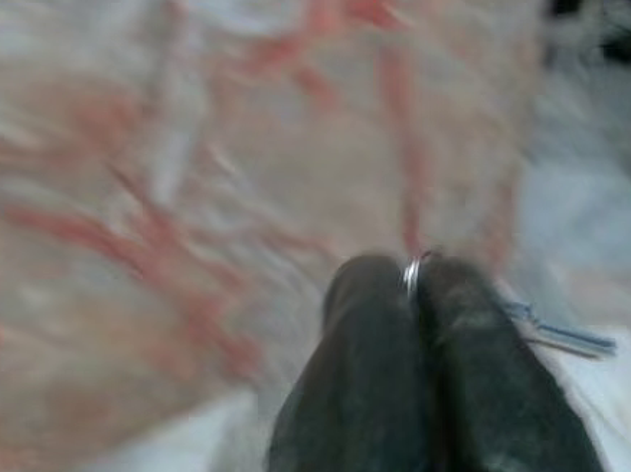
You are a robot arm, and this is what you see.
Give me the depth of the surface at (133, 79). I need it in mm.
400
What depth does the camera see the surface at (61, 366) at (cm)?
51.5
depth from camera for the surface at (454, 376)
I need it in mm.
62
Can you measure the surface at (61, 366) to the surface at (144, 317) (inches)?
3.1
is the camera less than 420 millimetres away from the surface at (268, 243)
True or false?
false
